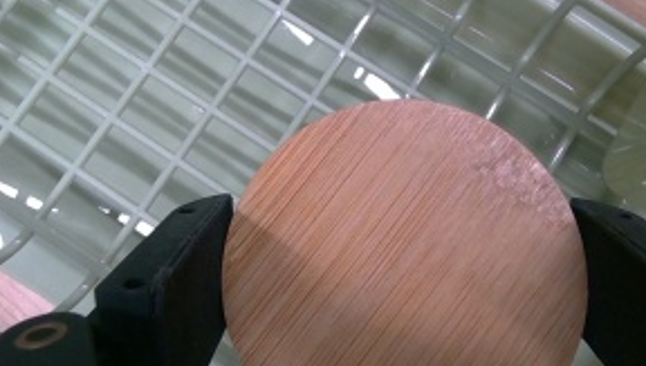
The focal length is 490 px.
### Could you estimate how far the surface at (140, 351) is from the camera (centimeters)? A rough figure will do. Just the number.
7

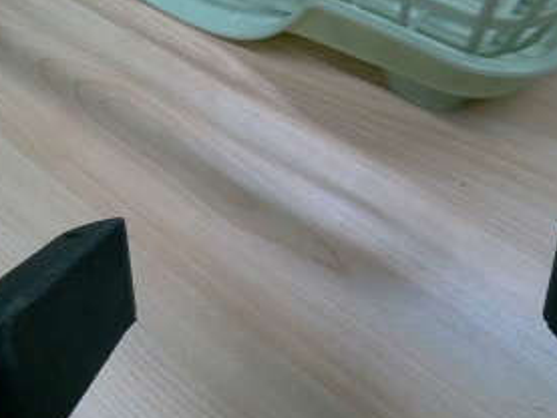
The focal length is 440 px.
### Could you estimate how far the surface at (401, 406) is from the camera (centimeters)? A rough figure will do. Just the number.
16

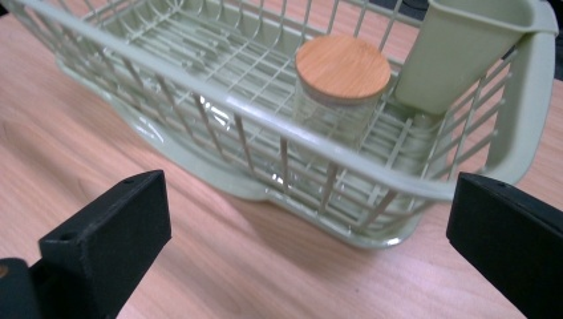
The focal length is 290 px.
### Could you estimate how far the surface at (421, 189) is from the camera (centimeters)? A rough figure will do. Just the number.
12

